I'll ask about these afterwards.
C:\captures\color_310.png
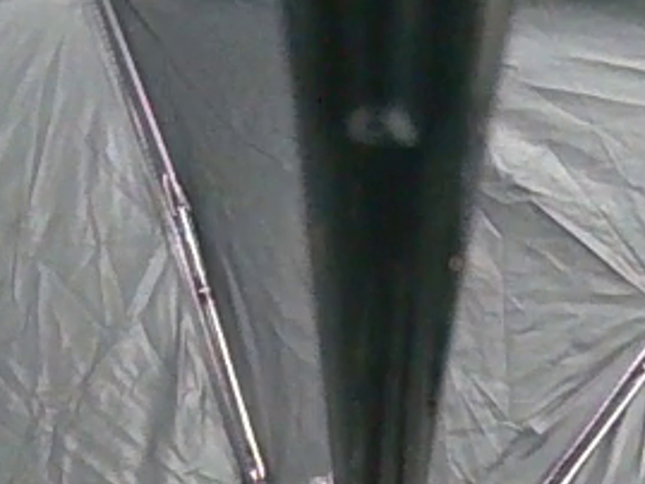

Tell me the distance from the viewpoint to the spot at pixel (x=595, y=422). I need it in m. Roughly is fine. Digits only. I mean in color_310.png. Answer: 0.42
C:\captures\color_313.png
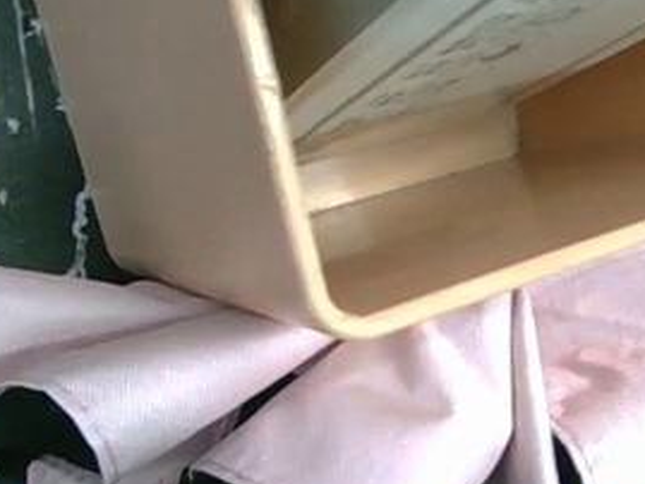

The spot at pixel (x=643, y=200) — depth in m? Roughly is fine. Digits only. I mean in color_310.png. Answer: 0.45
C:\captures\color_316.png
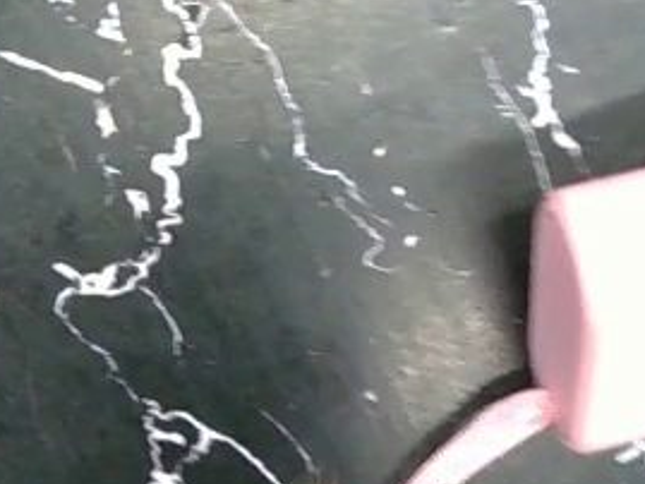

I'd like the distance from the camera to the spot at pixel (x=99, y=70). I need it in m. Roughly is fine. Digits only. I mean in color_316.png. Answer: 0.18
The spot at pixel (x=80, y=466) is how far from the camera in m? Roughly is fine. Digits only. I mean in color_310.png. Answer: 0.41
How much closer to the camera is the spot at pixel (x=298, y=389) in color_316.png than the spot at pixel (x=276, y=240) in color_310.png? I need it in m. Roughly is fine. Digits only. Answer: 0.26
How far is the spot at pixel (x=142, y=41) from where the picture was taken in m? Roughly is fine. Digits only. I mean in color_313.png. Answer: 0.12
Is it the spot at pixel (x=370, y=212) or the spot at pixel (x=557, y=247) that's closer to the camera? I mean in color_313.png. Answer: spot at pixel (x=557, y=247)
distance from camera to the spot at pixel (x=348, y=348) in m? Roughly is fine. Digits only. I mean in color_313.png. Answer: 0.12
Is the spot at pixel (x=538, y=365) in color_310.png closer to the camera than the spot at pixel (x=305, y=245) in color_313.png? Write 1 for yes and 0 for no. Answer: 0
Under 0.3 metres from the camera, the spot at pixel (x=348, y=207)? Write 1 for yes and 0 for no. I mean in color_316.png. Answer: 1
